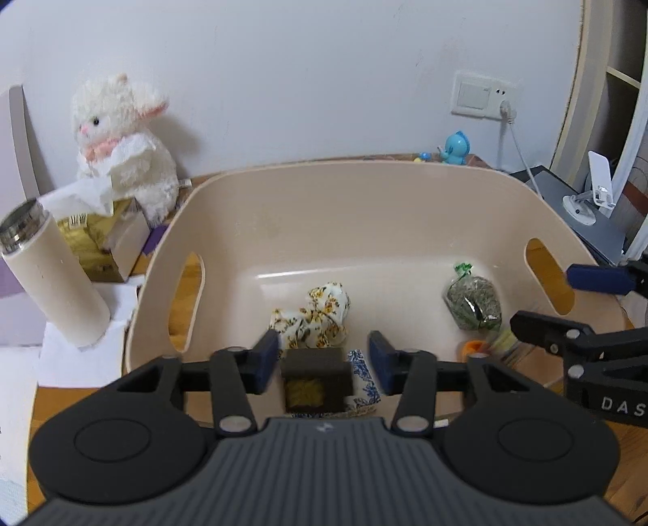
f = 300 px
Tell which is farther away: the spot at column 420, row 142 or the spot at column 481, row 189.
=> It would be the spot at column 420, row 142.
For this image, is the camera closer to the spot at column 440, row 134 or not, when compared with the spot at column 295, row 120? Return a boolean.
=> False
please estimate depth for the spot at column 237, row 93
A rough figure will do.
=> I'd say 16 inches.
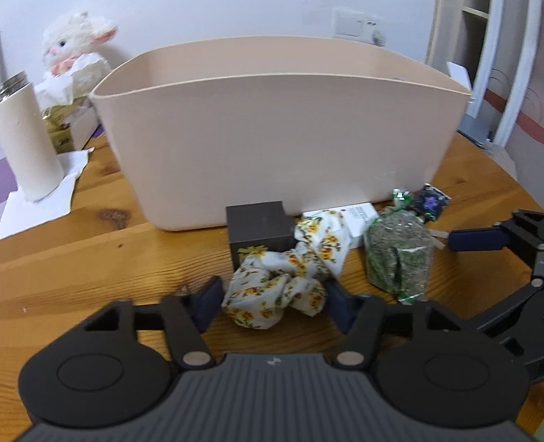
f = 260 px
Tell which is farther away: the spot at column 424, row 70 or the spot at column 459, row 106.
=> It would be the spot at column 424, row 70.
For this image, is the camera closer to the spot at column 464, row 280 or not, when compared with the spot at column 139, row 64? Return a boolean.
=> True
please estimate depth for the spot at column 217, row 224
A rough figure will do.
=> I'd say 8 inches.
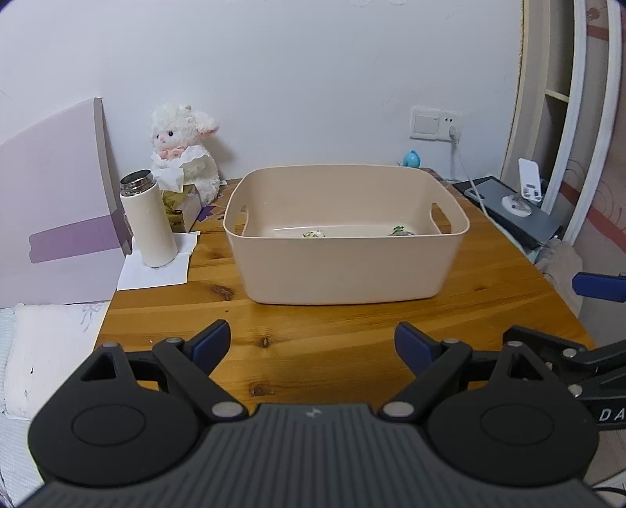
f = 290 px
Tell which is farther away: the spot at column 189, row 378 or the spot at column 440, row 204.
=> It would be the spot at column 440, row 204.
For this image, is the camera closer to the spot at column 259, row 12 or not, when compared with the spot at column 138, row 232? Return a boolean.
=> False
please estimate depth for the spot at column 472, row 256
A rough figure will do.
=> I'd say 19 inches.
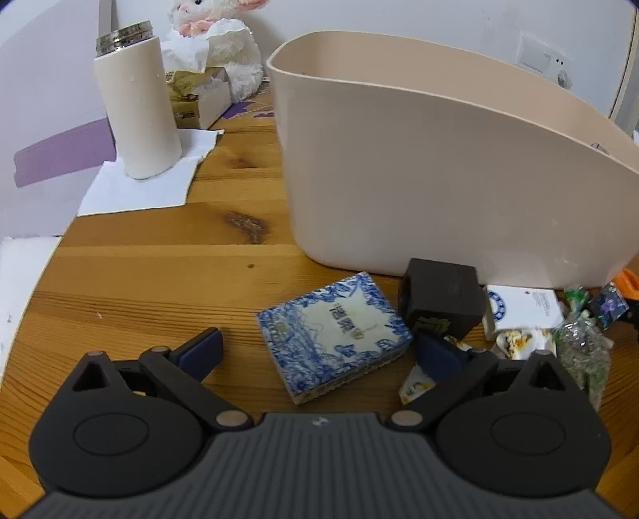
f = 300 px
Tell which is farther away: the spot at column 517, row 169 or the spot at column 364, row 372.
=> It would be the spot at column 364, row 372.
For this image, is the camera closer to the spot at column 258, row 189 or not, when compared with the spot at column 362, row 247? Return a boolean.
=> False
please estimate depth for the spot at column 300, row 290
A rough figure will do.
=> I'd say 7 inches.
